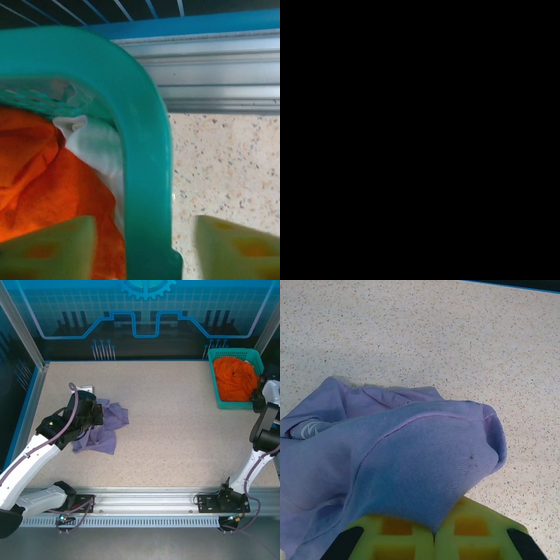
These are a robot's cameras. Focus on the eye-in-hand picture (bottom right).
depth at the crumpled lavender t-shirt located at (415, 466):
8 centimeters
depth at point (307, 291):
45 centimeters
depth at point (454, 385):
40 centimeters
depth at point (360, 308):
44 centimeters
depth at point (526, 408):
40 centimeters
depth at point (477, 308):
48 centimeters
measured depth of point (533, 446):
37 centimeters
line length point (458, 525) to point (360, 308):
47 centimeters
